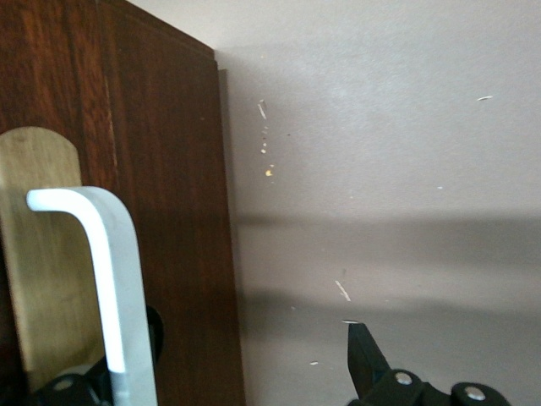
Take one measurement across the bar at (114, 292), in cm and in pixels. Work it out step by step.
Real size ≈ 8.1 cm
Edge pixels: (69, 188), (156, 388)
Size in the image = √((156 − 69)² + (388 − 188)²) = 218 px
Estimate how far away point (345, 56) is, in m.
0.212
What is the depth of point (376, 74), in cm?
20.7
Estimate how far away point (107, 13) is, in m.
0.149
